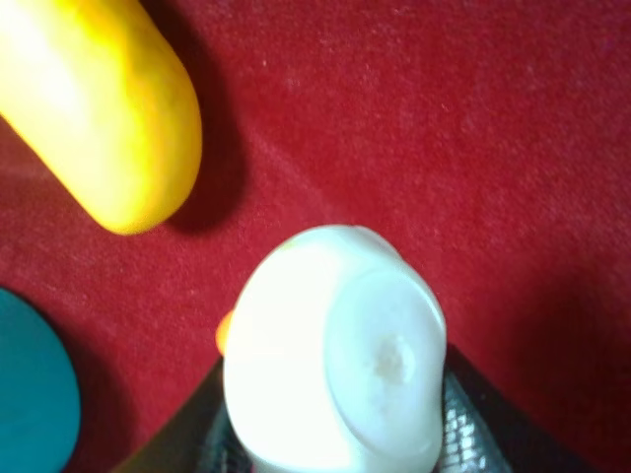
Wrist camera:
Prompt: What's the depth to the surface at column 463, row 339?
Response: Relative to the camera, the surface at column 463, row 339 sits at a depth of 9 in.

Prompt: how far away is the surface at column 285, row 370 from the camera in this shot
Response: In this image, the depth of the surface at column 285, row 370 is roughly 3 in.

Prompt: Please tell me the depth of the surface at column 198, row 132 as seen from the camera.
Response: The distance from the camera to the surface at column 198, row 132 comes out to 8 in.

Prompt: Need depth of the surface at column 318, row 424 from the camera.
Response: Looking through the camera, the surface at column 318, row 424 is about 3 in away.

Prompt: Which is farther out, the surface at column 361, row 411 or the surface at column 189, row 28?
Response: Out of the surface at column 361, row 411 and the surface at column 189, row 28, the one further from the camera is the surface at column 189, row 28.

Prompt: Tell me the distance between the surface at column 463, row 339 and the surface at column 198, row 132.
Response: The Euclidean distance from the surface at column 463, row 339 to the surface at column 198, row 132 measures 5 in.

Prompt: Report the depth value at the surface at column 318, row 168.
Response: The distance from the camera to the surface at column 318, row 168 is 9 in.

